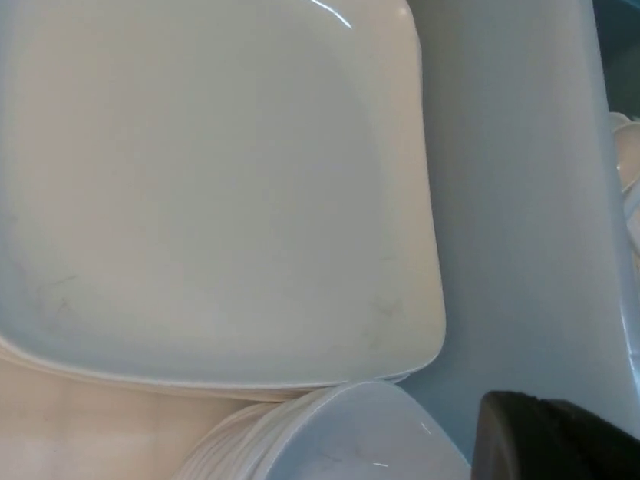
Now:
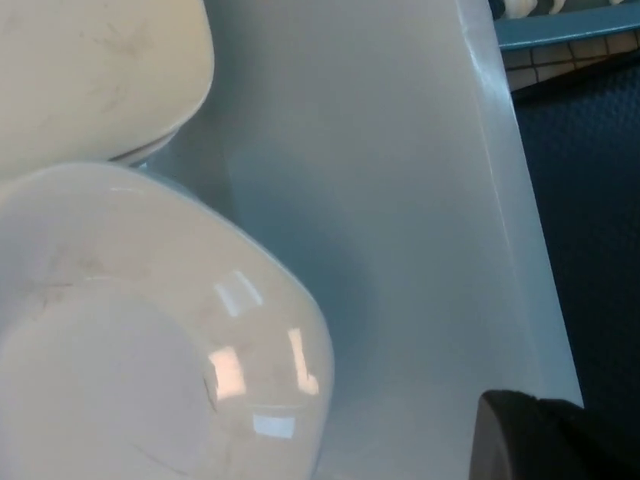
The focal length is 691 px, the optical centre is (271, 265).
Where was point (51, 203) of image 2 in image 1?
[357, 404]
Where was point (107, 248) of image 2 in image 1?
[372, 442]
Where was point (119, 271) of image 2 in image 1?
[372, 460]
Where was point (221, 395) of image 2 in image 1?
out of view
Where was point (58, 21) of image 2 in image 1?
[349, 285]
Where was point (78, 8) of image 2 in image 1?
[362, 279]
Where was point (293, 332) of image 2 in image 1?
out of view
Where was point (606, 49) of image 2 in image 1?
out of view
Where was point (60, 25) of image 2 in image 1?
[349, 287]
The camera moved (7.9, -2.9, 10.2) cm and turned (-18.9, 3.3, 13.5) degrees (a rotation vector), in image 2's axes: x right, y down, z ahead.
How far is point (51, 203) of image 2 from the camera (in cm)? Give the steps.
Same point in image 1: (357, 404)
Lens distortion: small
With the camera's turn undone = (357, 404) rotated by (18.9, -3.3, -13.5) degrees = (319, 157)
Disparity in x = 319 - 51 = 268 px
Pixels from centre = 319 - 271 = 48 px
Depth = (focal length * move right - pixels from centre * move ahead) / disparity = (691 * 7.9 - 48 * 10.2) / 268 = (5458.9 - 489.6) / 268 = 4969.3 / 268 = 18.5 cm
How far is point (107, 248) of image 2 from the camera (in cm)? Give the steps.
Same point in image 1: (372, 442)
Lens distortion: small
With the camera's turn undone = (372, 442) rotated by (18.9, -3.3, -13.5) degrees = (341, 189)
Disparity in x = 341 - 107 = 234 px
Pixels from centre = 341 - 271 = 70 px
Depth = (focal length * move right - pixels from centre * move ahead) / disparity = (691 * 7.9 - 70 * 10.2) / 234 = (5458.9 - 714) / 234 = 4744.9 / 234 = 20.3 cm
